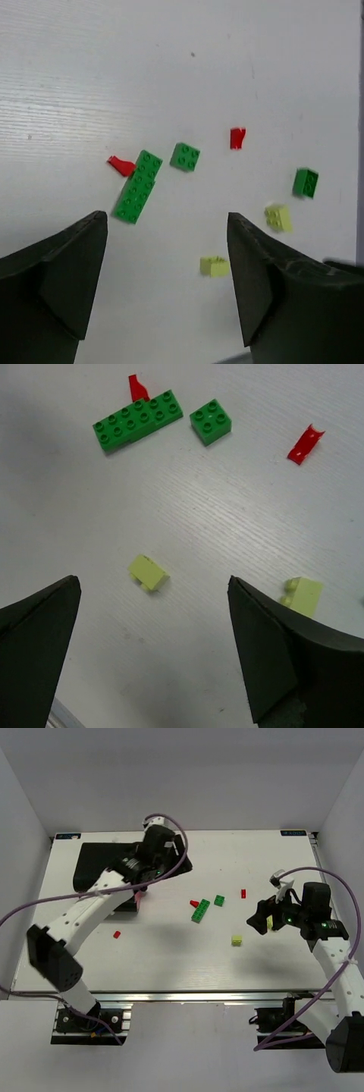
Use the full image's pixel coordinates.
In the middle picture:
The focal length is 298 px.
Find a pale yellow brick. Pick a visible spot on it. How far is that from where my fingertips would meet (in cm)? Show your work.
Where the fingertips would meet: at (153, 583), depth ≈ 14.9 cm
Pale yellow brick: at (149, 573), depth ≈ 28.0 cm
Ahead = object depth − fingertip depth = 28.0 − 14.9 = 13.1 cm
Right of the fingertips ≈ -1.0 cm
Down from the fingertips ≈ 0.5 cm
Straight-line distance = √(ahead² + right² + down²) = √(13.1² + (-1.0)² + 0.5²) = 13.1 cm
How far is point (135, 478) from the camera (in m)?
0.328
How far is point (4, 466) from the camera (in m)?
0.363
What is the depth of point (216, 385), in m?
0.325
